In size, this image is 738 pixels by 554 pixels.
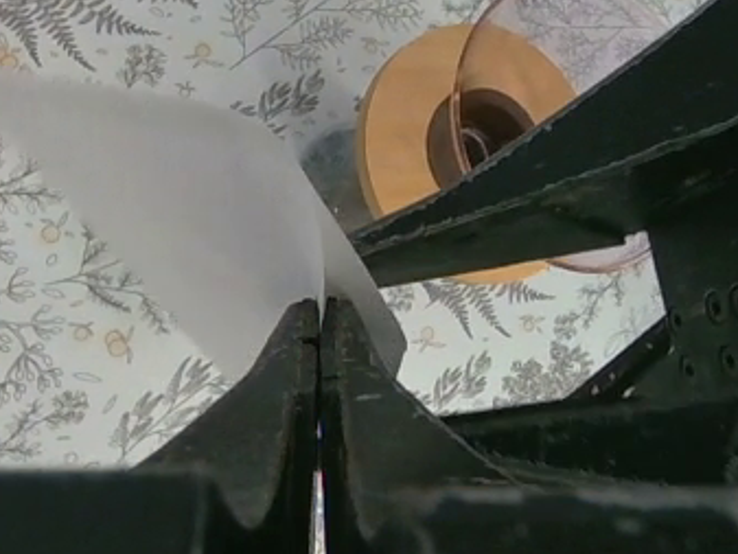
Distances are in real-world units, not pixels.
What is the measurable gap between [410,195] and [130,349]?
0.184m

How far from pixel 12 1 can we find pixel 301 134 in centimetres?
17.5

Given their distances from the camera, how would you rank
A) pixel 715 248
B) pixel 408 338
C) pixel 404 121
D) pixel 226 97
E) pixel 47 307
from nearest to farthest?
pixel 715 248
pixel 404 121
pixel 47 307
pixel 226 97
pixel 408 338

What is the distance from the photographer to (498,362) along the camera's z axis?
0.551 m

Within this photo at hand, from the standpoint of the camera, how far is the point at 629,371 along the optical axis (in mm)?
595

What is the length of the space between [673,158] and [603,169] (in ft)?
0.033

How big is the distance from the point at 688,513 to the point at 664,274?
153mm

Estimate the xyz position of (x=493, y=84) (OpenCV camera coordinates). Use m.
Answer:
(0.057, -0.089, 0.392)

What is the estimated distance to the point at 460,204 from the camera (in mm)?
144

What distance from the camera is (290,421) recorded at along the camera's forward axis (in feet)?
0.304

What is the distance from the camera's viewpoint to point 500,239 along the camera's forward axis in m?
0.154

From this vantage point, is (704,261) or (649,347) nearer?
(704,261)

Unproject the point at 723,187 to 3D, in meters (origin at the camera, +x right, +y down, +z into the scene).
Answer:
(0.062, -0.016, 0.153)

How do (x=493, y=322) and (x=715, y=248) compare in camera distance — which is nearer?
(x=715, y=248)

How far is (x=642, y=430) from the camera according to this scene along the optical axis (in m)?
0.123

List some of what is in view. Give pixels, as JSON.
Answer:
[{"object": "filter", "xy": [165, 193]}]

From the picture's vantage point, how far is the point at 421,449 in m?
0.085

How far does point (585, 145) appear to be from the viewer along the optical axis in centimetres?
13.1
